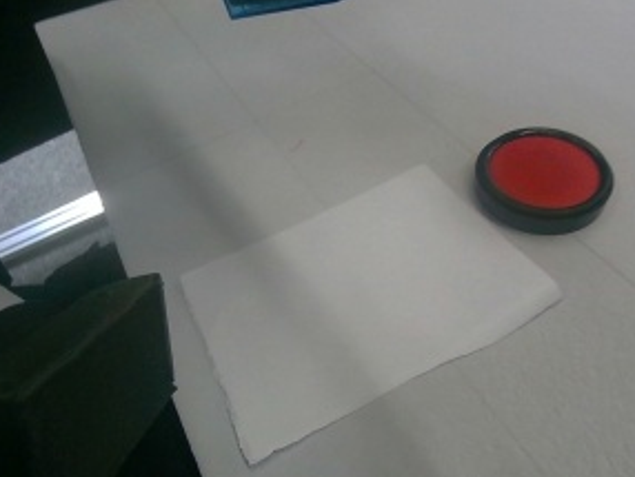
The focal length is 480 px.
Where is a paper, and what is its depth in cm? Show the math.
Position in the image: (391, 285)
Endpoints: (216, 370), (494, 230)
Apparent size = √((494 - 216)² + (370 - 230)²) = 311 px
Actual size ≈ 14.9 cm
Distance = focal length · actual size / apparent size = 480 · 14.9 / 311 = 23.0 cm
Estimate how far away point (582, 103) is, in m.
0.300
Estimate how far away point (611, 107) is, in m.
0.295
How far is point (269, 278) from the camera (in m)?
0.239
